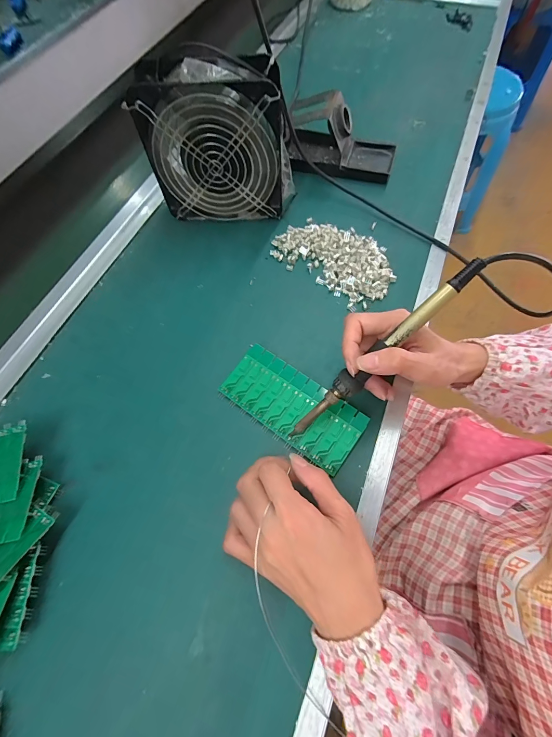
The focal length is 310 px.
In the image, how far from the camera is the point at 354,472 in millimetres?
281

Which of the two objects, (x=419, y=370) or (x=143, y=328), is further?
(x=143, y=328)

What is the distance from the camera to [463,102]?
1.706 feet

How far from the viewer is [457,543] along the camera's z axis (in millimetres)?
329

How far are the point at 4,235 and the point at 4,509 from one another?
1.487 ft

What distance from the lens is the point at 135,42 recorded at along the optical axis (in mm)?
567

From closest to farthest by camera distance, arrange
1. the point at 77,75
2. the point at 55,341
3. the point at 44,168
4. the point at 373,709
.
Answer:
the point at 373,709 < the point at 55,341 < the point at 44,168 < the point at 77,75

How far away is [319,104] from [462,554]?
563mm

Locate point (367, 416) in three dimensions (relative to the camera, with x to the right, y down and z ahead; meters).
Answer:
(0.086, 0.045, 0.290)

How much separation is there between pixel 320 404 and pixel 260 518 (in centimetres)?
10.3

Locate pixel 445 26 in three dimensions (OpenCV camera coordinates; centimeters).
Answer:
(34.3, -69.0, 62.8)

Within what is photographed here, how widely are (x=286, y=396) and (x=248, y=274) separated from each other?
17.0cm

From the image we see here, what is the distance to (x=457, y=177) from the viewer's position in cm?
43.6

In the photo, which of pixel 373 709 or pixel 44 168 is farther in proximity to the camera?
pixel 44 168

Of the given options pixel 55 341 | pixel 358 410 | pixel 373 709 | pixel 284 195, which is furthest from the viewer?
pixel 284 195

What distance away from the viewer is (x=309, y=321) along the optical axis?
0.360m

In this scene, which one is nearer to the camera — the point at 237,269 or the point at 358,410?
the point at 358,410

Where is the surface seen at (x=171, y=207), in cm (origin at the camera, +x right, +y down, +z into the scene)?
(-13.9, -21.3, 41.2)

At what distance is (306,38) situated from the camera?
1.988 feet

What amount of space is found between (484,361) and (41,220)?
669 millimetres

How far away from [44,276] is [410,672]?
681mm

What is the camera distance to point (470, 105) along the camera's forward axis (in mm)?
519

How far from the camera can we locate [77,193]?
53.2 centimetres
